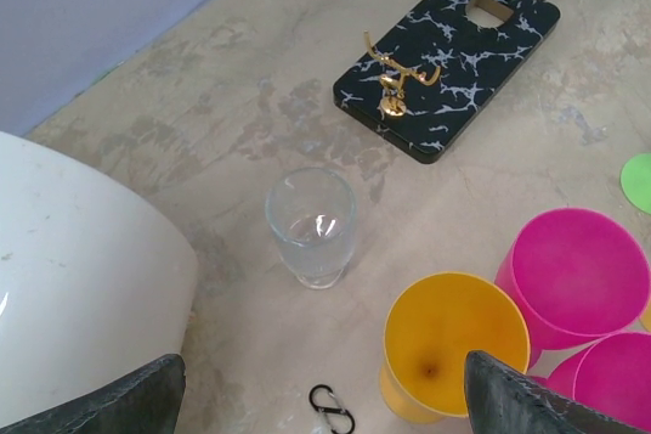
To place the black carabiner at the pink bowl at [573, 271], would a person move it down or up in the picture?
Up.

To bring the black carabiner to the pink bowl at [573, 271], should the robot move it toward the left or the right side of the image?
Right.

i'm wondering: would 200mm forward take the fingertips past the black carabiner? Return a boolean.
True

